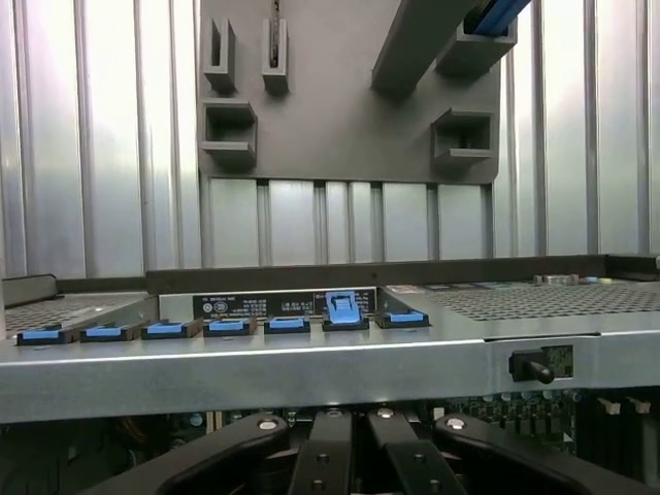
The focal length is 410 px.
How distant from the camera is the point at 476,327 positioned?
0.137m

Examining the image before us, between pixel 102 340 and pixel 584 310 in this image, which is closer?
pixel 102 340

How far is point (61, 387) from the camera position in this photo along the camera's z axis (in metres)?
0.113

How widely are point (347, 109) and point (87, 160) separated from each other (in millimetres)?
183

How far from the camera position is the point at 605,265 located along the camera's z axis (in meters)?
0.277

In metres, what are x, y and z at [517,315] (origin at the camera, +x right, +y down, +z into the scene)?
(0.073, 0.024, 0.157)

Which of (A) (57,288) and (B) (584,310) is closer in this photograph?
(B) (584,310)

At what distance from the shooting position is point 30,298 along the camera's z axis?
0.243 m

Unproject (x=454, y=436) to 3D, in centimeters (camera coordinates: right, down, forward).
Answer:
(3.0, 4.4, 9.6)

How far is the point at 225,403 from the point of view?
115 mm

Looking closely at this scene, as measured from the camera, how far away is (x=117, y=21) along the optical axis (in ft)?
0.917

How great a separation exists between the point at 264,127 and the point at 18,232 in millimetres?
182

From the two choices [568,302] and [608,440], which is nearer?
[568,302]

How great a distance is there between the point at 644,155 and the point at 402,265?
201 mm

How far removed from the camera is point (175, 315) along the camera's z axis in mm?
262

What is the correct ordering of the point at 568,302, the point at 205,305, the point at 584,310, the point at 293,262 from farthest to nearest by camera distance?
the point at 293,262 > the point at 205,305 > the point at 568,302 > the point at 584,310

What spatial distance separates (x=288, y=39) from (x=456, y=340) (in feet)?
0.768

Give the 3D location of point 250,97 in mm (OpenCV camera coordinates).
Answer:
(-54, -107, 278)

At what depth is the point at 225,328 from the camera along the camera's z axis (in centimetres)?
13.7

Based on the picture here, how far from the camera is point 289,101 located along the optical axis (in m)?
0.280

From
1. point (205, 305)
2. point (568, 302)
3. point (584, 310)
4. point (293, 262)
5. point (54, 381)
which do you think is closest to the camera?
point (54, 381)

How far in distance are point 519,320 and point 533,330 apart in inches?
0.65

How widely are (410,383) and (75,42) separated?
1.031ft
